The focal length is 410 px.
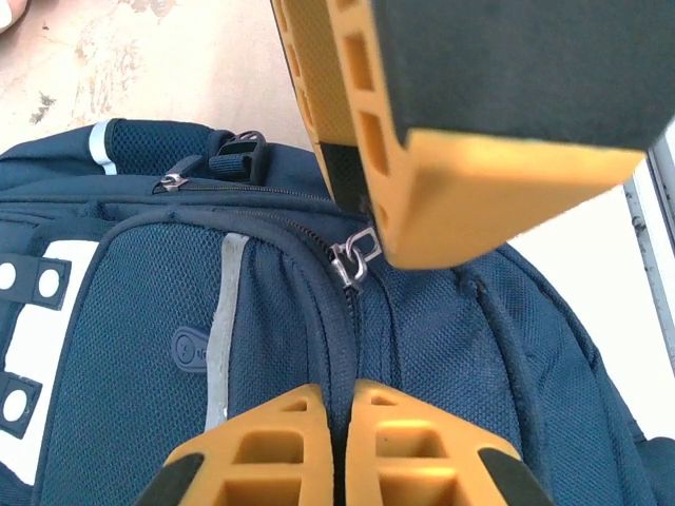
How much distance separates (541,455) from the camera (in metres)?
0.103

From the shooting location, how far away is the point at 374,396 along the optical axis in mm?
82

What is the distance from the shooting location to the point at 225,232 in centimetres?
12.4

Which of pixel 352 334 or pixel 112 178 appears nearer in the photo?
pixel 352 334

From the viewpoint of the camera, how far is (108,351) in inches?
5.58

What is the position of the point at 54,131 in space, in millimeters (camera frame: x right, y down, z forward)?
(-241, -103, 351)

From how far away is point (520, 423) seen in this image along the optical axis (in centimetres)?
10.7

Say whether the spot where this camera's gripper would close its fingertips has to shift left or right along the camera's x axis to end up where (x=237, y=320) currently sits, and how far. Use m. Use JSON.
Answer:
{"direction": "left", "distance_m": 0.027}

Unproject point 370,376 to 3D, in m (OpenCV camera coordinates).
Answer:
(0.010, 0.033, 0.108)

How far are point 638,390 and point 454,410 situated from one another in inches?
6.11

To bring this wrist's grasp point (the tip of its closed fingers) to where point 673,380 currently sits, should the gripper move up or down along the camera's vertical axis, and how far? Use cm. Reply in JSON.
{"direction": "down", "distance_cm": 2.9}

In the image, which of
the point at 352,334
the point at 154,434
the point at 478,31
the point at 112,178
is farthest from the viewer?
the point at 112,178

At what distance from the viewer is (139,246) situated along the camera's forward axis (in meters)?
0.143

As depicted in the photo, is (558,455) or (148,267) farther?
(148,267)

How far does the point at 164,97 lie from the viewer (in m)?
0.334

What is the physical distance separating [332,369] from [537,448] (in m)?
0.060

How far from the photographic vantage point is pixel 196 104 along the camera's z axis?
324 millimetres

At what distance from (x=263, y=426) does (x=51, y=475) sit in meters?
0.127

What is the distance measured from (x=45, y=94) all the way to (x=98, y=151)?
0.568 feet

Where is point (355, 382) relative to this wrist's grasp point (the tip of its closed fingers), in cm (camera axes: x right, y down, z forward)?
(0.4, -0.6, -0.5)

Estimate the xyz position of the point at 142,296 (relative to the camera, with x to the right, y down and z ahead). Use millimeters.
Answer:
(-64, 16, 139)

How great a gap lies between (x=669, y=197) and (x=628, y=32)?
0.804 feet

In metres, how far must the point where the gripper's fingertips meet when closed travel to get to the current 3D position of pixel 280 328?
0.025

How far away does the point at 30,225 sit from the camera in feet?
0.723

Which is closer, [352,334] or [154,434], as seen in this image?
[352,334]

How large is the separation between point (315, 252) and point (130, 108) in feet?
1.008

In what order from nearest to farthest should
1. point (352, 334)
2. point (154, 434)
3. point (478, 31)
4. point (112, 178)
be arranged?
point (478, 31) < point (352, 334) < point (154, 434) < point (112, 178)
